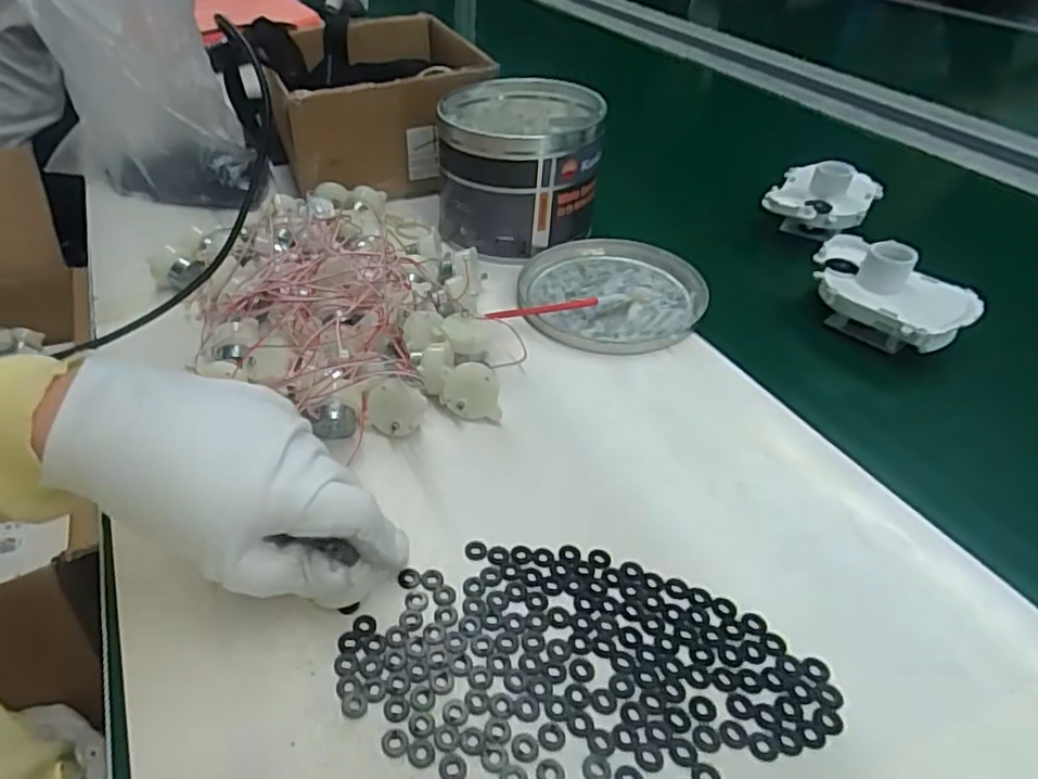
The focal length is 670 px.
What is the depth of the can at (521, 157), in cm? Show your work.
Edges: (521, 77), (521, 259)
Real size ≈ 15.0 cm
Apparent size = 259 - 77 = 182 px
Depth = focal length * real size / apparent size = 670 * 15.0 / 182 = 55.2 cm
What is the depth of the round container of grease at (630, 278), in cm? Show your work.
Edges: (515, 290), (708, 306)
Real size ≈ 14.1 cm
Apparent size = sqrt((708 - 515)^2 + (306 - 290)^2) = 194 px
Depth = focal length * real size / apparent size = 670 * 14.1 / 194 = 48.7 cm
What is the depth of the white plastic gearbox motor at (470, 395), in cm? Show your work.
Edges: (440, 391), (499, 391)
Real size ≈ 3.6 cm
Apparent size = 499 - 440 = 59 px
Depth = focal length * real size / apparent size = 670 * 3.6 / 59 = 40.9 cm
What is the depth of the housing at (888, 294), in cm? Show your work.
Edges: (816, 253), (974, 324)
Real size ≈ 11.5 cm
Apparent size = sqrt((974 - 816)^2 + (324 - 253)^2) = 173 px
Depth = focal length * real size / apparent size = 670 * 11.5 / 173 = 44.5 cm
